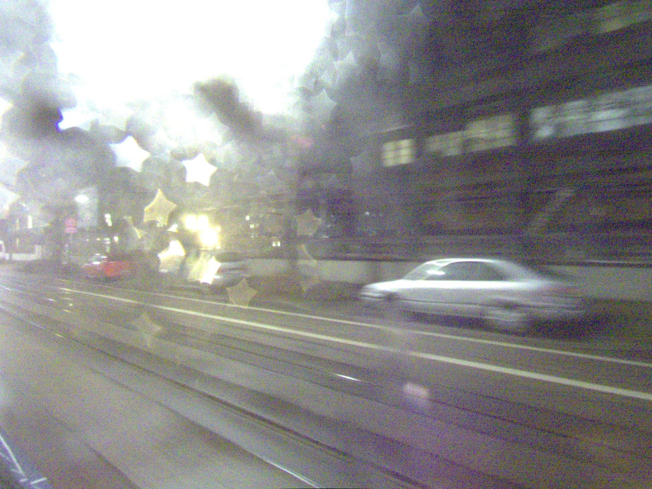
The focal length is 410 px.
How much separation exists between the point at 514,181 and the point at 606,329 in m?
12.5

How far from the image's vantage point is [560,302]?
276 inches

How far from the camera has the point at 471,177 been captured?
22.0m

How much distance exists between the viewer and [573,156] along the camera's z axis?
61.8 ft

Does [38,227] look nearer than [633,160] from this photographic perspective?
No

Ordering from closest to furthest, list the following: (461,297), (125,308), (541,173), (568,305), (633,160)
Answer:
1. (568,305)
2. (461,297)
3. (125,308)
4. (633,160)
5. (541,173)

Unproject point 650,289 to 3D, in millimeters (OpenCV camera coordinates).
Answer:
(7882, 1066, 9837)

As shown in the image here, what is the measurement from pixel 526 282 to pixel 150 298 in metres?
11.3

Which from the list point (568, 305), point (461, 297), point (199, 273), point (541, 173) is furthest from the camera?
point (541, 173)

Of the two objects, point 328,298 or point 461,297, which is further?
point 328,298

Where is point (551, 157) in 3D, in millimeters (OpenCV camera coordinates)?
(10829, -4070, 19470)

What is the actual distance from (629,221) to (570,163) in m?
3.47

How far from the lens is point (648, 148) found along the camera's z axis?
669 inches

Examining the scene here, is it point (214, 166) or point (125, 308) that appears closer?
point (125, 308)

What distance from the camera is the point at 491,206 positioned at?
21.5 metres

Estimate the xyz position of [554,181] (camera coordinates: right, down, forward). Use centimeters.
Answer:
(1098, -294, 1949)

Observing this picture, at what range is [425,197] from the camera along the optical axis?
78.8 feet

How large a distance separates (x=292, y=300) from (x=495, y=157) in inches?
565

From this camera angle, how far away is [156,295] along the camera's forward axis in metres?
14.4

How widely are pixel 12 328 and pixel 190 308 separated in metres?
3.95

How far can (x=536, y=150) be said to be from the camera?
1906 cm

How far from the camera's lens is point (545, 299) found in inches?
281

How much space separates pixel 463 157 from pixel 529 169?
10.5 feet
